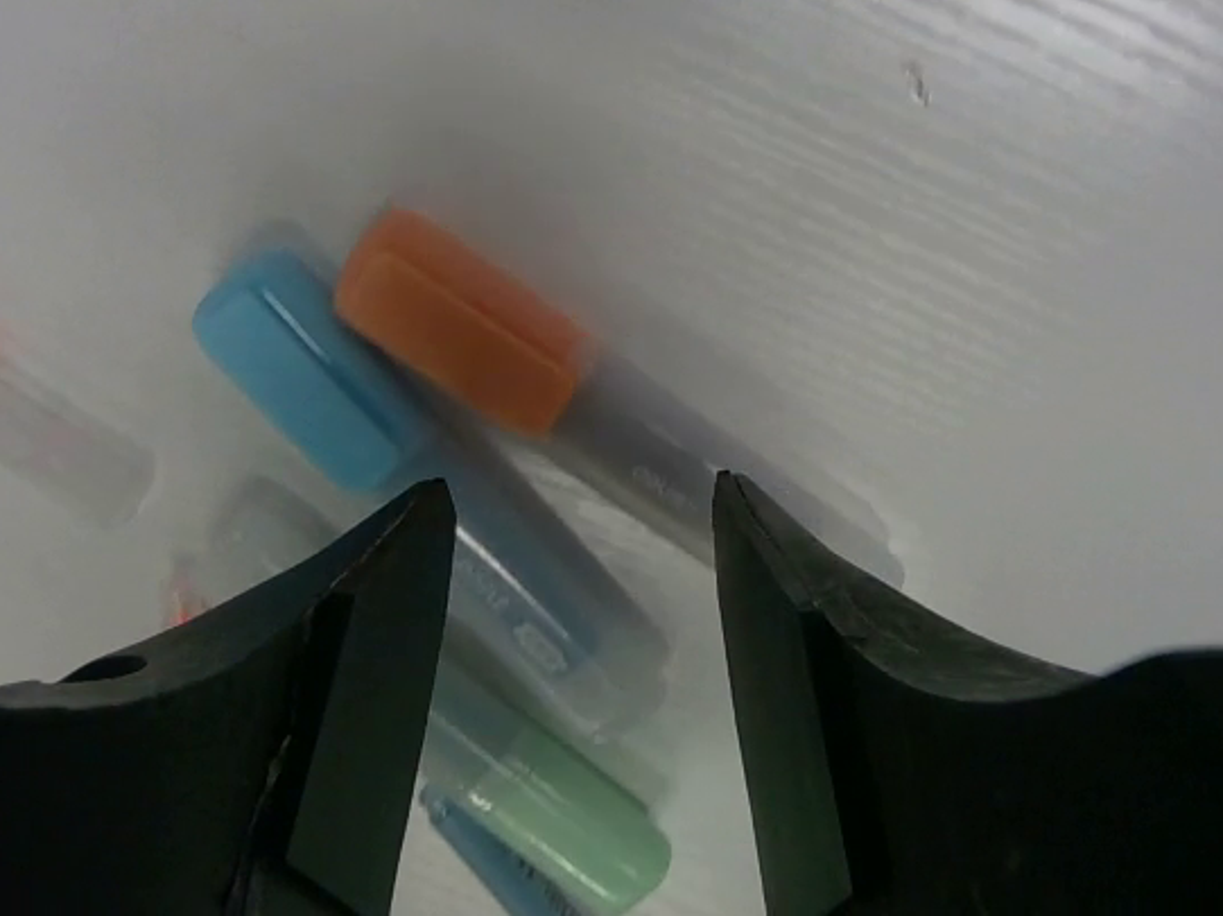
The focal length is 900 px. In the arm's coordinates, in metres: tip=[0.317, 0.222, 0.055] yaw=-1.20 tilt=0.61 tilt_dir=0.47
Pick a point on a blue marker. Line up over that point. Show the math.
Blue marker: pixel (534, 598)
Where the gripper would land: (595, 443)
Gap right in the picture ≈ -0.013 m
Gap up in the picture ≈ -0.034 m
Picture right, in the arm's axes = (cos(yaw), sin(yaw)) = (cos(-1.20), sin(-1.20)) = (0.362, -0.932)
Picture up, in the arm's axes = (-sin(yaw), cos(yaw)) = (0.932, 0.362)
Move = gap right × picture right + gap up × picture up = -0.013 × (0.362, -0.932) + (-0.034) × (0.932, 0.362) = (-0.036, 0.000) m
Target = tip + move = (0.317, 0.222) + (-0.036, 0.000) = (0.281, 0.222) m
Length of the move = √((-0.036)² + 0.000²) = 0.036 m
Lined up to begin with (within 0.02 m)? 0.036 ≥ 0.02, so no
